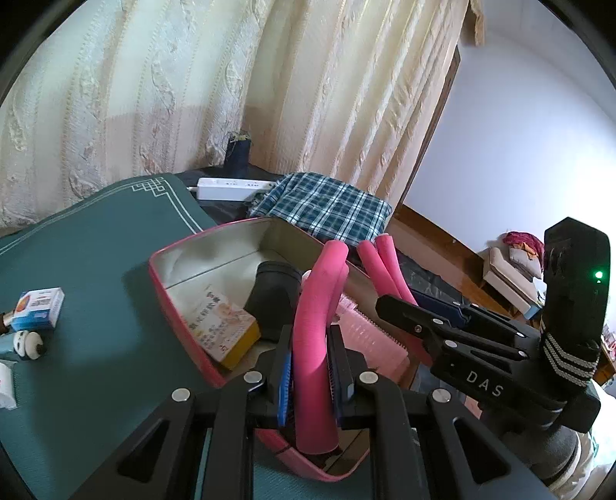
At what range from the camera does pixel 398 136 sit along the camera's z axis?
1005mm

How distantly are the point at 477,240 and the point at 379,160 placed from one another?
1.84 m

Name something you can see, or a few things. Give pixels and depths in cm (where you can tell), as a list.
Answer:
- folded pink foam curler (319, 327): 10.2 cm
- green mat (96, 239)
- yellow medicine box (223, 327): 16.6 cm
- pink-rimmed tin box (180, 307)
- pink comb (366, 339): 20.3 cm
- black cup (273, 296): 22.2 cm

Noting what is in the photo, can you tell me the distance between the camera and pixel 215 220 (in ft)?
1.17

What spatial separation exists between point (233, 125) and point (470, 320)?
0.60 metres

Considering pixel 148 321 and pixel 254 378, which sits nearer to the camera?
pixel 254 378

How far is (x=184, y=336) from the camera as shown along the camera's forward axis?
0.16 metres

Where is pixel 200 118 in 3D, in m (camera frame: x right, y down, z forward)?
(-0.247, -0.339, 0.408)

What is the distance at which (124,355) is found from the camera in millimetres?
162

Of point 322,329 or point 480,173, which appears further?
point 480,173

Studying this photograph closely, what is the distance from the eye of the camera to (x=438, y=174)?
6.723 ft

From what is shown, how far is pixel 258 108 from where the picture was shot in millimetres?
495

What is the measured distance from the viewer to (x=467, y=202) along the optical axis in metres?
1.99

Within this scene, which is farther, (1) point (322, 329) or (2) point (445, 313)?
(2) point (445, 313)

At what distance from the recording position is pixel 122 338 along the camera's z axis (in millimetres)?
174

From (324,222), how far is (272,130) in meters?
0.35

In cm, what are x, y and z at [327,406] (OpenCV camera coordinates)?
(0.7, 5.3, 8.1)

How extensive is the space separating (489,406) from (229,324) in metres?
0.17
